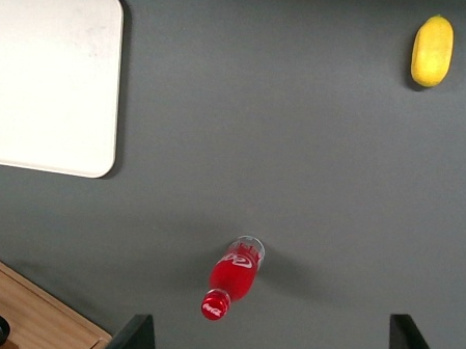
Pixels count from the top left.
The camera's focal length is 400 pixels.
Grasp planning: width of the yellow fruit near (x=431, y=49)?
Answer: around 4.9 centimeters
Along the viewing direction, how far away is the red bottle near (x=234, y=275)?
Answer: around 47.7 centimeters
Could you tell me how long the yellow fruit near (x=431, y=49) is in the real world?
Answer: around 9.0 centimeters
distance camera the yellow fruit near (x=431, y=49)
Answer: around 50.2 centimeters
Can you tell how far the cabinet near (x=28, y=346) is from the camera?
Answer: around 53.8 centimeters
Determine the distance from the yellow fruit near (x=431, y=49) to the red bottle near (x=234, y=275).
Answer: around 37.2 centimeters
